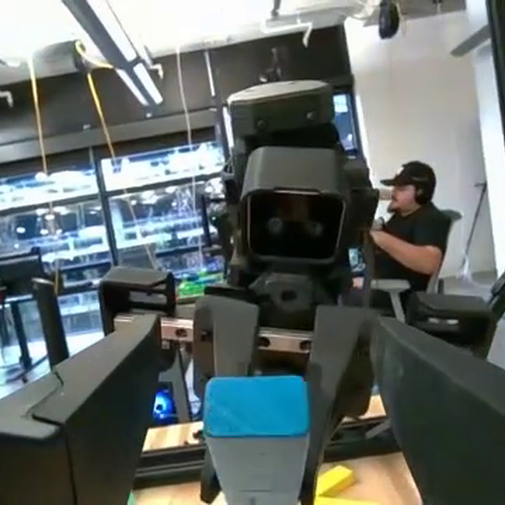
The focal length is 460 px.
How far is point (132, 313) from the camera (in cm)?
23.0
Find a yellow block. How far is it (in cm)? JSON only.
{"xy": [337, 479], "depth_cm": 56.7}
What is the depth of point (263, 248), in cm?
22.3
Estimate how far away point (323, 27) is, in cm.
411.8
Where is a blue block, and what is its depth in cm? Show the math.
Pixel: (256, 406)
Edge pixels: (205, 406), (307, 406)
Apparent size = 307 − 205 = 102 px
True size ≈ 2.4 cm
Depth = focal length × true size ÷ apparent size = 460 × 2.4 ÷ 102 = 10.8 cm
